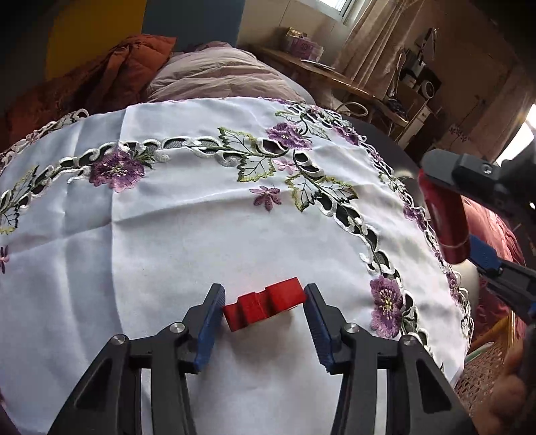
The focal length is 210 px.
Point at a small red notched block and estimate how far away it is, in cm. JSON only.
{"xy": [281, 296], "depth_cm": 10.4}
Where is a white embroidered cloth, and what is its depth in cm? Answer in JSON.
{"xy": [95, 263], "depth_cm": 10.4}
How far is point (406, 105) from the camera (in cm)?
120.3
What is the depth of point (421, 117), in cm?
129.7
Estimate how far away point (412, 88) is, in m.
1.097
